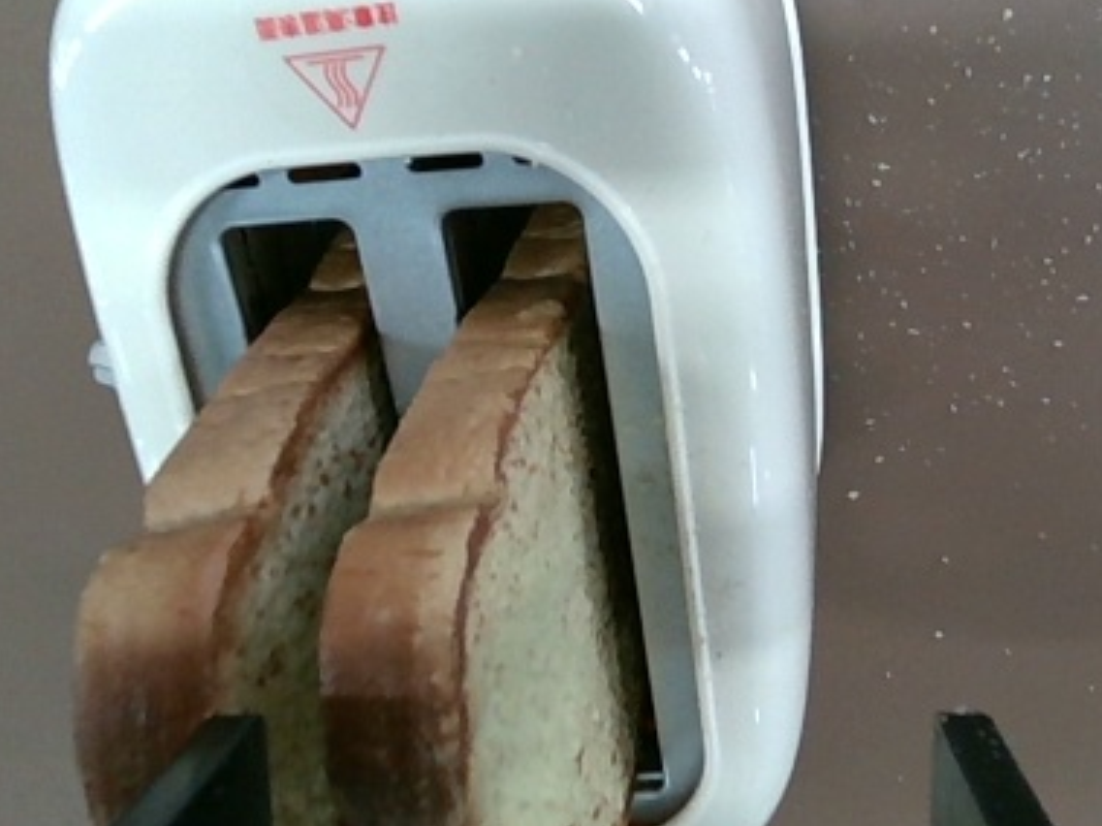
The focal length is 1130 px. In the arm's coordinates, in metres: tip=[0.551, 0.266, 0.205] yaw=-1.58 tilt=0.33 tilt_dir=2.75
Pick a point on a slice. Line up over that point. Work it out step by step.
Slice: at (196, 618)
Spot straight below the gripper: (653, 543)
Gap right in the image: about -0.055 m
Gap up in the image: about 0.022 m (measured parallel to the ground, though from here the point appears below the landing spot)
Image right, in the arm's axes = (cos(yaw), sin(yaw)) = (cos(-1.58), sin(-1.58)) = (-0.009, -1.000)
Image up, in the arm's axes = (-sin(yaw), cos(yaw)) = (1.000, -0.009)
Move = gap right * image right + gap up * image up = -0.055 * (-0.009, -1.000) + 0.022 * (1.000, -0.009) = (0.022, 0.055) m
Goal = tip + move = (0.551, 0.266) + (0.022, 0.055) = (0.573, 0.321) m
Distance to move = sqrt(0.022^2 + 0.055^2) = 0.059 m
Lined up before the move (within 0.02 m)? 0.059 >= 0.02, so no
